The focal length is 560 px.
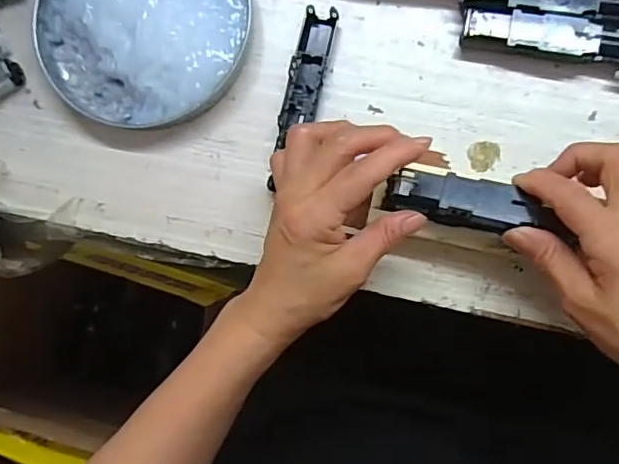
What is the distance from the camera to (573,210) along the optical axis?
0.919ft

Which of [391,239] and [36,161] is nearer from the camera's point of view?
[391,239]

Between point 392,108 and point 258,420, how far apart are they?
0.222 m

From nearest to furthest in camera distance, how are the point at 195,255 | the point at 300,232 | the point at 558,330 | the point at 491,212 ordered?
the point at 300,232
the point at 491,212
the point at 558,330
the point at 195,255

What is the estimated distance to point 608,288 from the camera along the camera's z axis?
0.270 m

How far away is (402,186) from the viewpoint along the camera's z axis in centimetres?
33.1

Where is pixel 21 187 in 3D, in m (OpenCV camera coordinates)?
(-0.199, -0.030, 0.392)

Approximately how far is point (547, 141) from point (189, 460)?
289 millimetres

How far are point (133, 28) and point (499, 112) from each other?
9.60 inches

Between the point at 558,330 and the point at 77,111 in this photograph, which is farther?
the point at 77,111

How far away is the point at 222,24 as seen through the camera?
0.368 metres

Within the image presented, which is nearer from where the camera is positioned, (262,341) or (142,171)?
(262,341)

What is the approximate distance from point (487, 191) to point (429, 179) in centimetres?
3.3

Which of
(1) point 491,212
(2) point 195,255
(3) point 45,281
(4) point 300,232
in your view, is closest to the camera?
(4) point 300,232

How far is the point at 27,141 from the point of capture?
0.395 m

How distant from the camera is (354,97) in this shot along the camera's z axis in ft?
1.224

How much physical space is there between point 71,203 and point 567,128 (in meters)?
0.330

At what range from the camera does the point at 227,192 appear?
375 mm

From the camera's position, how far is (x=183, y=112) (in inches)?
14.62

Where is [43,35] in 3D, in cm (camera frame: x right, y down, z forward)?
(-18.2, -13.4, 39.3)

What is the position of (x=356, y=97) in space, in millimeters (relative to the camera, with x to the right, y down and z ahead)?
(31, -89, 373)

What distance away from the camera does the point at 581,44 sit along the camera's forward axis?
1.107 feet

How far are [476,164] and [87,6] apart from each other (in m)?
0.277
